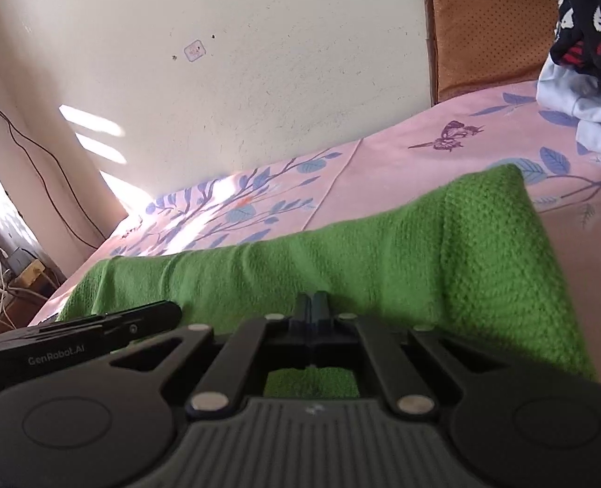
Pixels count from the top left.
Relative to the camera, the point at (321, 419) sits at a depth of 5.5cm.
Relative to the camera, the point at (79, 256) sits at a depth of 75.8cm.
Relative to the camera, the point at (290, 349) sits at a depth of 9.3cm.
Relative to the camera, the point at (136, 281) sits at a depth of 26.8cm.
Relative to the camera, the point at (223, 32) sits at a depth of 39.7cm.
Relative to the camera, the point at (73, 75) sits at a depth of 51.5cm.
